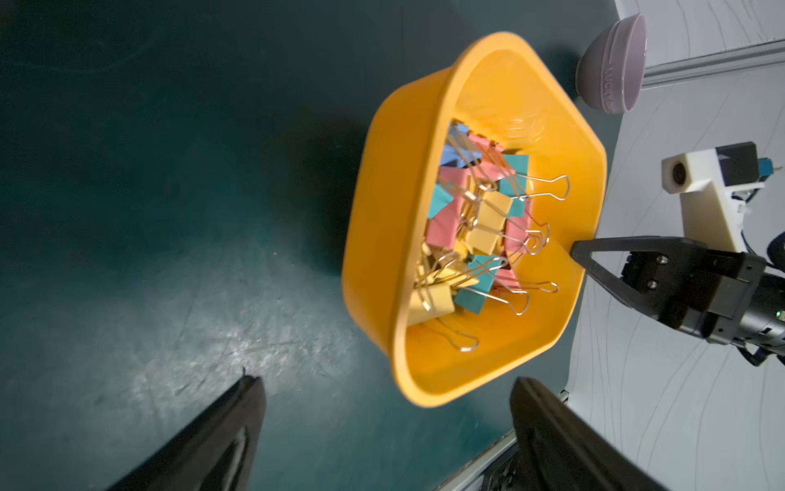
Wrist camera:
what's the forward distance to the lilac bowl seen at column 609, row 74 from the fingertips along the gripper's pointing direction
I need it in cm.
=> 33.3 cm.
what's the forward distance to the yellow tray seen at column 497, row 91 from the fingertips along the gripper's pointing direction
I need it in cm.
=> 11.1 cm.
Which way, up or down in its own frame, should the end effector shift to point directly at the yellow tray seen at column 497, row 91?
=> Up.
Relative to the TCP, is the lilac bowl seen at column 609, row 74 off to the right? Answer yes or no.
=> Yes.
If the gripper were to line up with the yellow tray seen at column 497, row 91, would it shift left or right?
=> Right.
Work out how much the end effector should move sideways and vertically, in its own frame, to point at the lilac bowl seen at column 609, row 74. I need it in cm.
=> Right by 27.9 cm, then up by 10.4 cm.
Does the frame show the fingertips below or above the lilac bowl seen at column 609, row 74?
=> Below.
